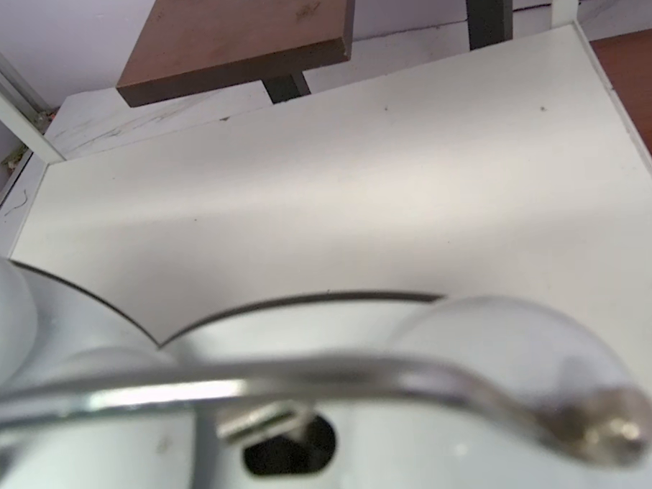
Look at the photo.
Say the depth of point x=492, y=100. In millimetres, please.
211
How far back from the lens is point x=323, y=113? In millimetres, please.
242
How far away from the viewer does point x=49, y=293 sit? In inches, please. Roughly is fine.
5
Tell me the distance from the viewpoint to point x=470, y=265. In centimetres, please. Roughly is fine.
17
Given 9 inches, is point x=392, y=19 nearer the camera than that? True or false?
False.
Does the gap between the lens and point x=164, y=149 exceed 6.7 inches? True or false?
True.
